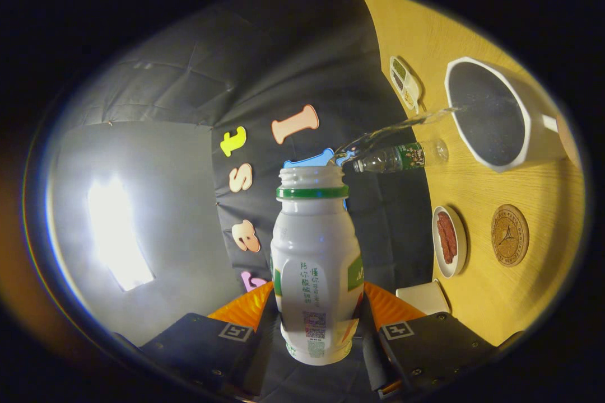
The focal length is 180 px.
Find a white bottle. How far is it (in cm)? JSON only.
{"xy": [315, 263], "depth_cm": 8.1}
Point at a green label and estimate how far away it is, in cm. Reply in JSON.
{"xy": [405, 155], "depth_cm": 32.3}
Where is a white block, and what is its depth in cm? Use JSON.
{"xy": [422, 296], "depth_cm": 37.0}
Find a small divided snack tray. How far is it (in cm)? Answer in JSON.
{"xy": [404, 81], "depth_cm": 32.9}
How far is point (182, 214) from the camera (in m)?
1.128
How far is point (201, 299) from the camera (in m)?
1.270
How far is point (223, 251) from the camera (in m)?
1.446
